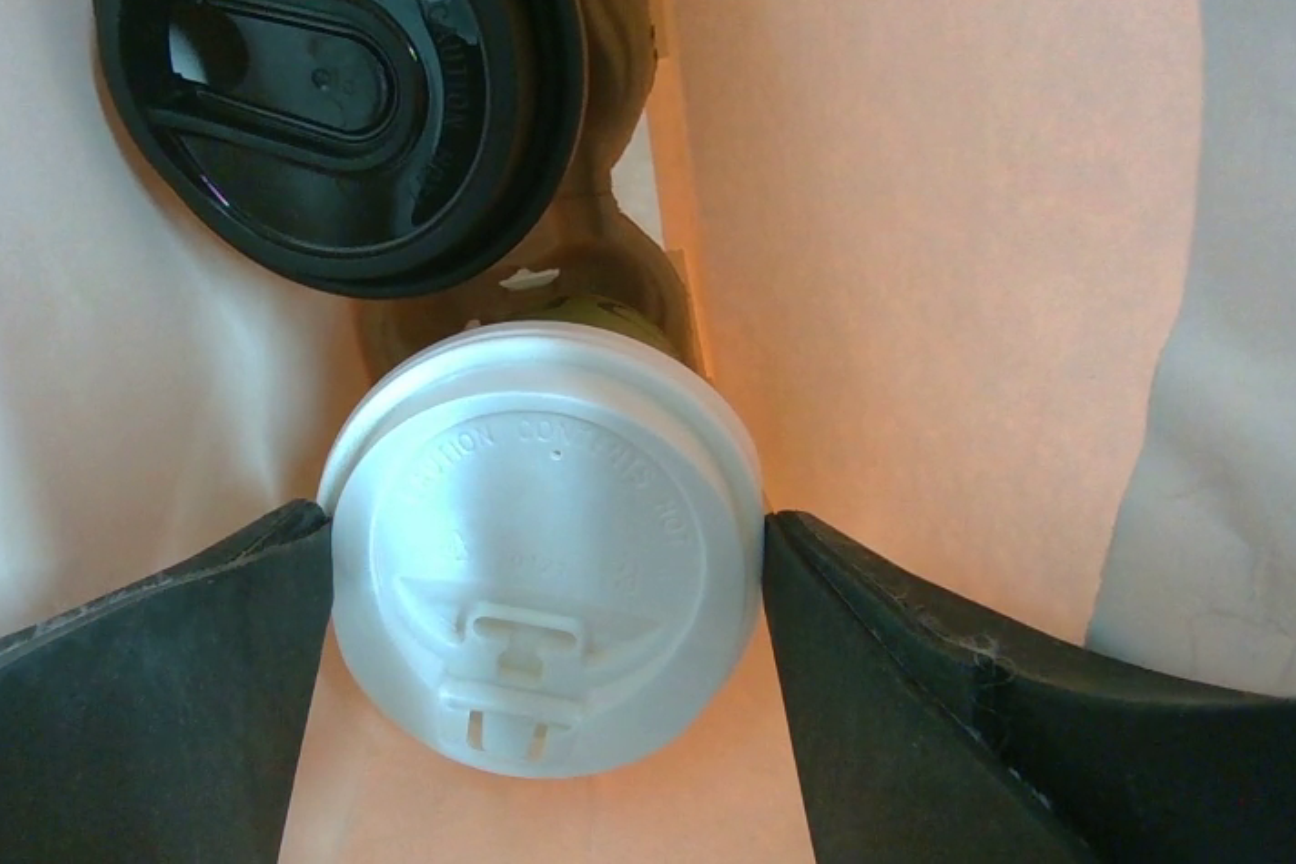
the round white plastic lid real width: 7.1 centimeters
